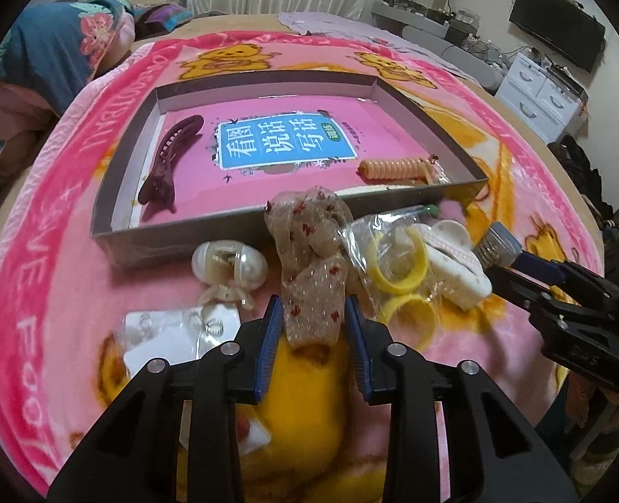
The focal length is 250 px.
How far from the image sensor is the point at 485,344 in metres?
0.130

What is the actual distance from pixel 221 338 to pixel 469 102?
0.679 m

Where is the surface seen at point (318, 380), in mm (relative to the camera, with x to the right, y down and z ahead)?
(5, 65, 113)

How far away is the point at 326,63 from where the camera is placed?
38.0 cm

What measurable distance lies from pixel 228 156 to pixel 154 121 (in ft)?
0.414

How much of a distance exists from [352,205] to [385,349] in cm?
8.8

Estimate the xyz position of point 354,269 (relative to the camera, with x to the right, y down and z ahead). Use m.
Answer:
(0.022, 0.009, 0.122)

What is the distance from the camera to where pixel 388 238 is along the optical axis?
0.125m

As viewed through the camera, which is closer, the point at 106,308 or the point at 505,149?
the point at 106,308

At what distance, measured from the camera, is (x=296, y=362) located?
11.8 cm

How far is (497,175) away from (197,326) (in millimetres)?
381

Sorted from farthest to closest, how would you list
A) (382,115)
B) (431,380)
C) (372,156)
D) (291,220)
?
(382,115), (372,156), (291,220), (431,380)

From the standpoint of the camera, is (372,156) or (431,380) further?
(372,156)

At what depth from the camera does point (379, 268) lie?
4.73 inches

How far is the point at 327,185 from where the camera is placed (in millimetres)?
187

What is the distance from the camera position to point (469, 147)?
286mm

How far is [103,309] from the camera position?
0.112m

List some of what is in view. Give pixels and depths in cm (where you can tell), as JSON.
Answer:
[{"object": "pearl clip", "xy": [228, 264], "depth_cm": 11.0}, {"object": "grey tray", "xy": [171, 239], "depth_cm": 11.7}, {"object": "sheer spotted ribbon bow", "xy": [313, 276], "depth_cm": 11.9}, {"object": "box", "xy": [286, 182], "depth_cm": 18.3}, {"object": "orange spiral hair tie", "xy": [392, 168]}, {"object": "earring card", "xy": [171, 337], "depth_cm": 10.1}]
